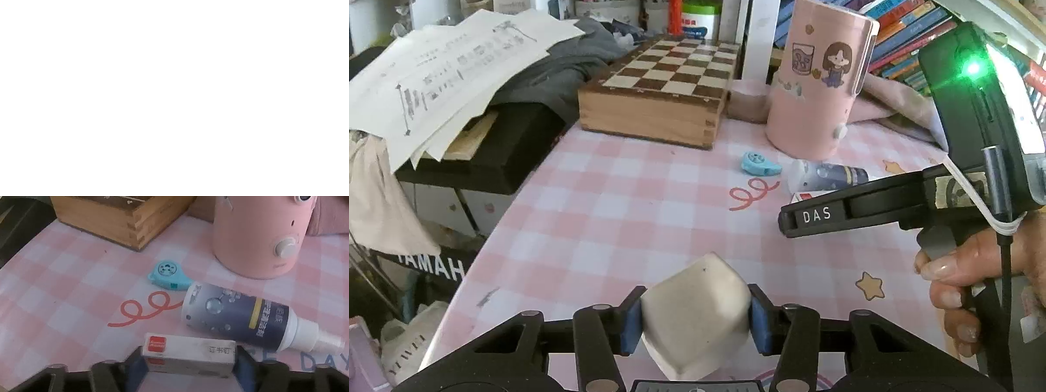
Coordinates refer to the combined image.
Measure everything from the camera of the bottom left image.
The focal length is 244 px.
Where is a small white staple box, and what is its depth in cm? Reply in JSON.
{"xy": [188, 353], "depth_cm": 12.0}
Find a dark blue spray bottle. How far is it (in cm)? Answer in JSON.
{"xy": [238, 317], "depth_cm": 15.4}
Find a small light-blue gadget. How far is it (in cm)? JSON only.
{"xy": [169, 274], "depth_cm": 20.2}
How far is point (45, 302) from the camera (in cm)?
20.0
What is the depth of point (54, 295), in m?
0.206
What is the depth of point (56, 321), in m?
0.187
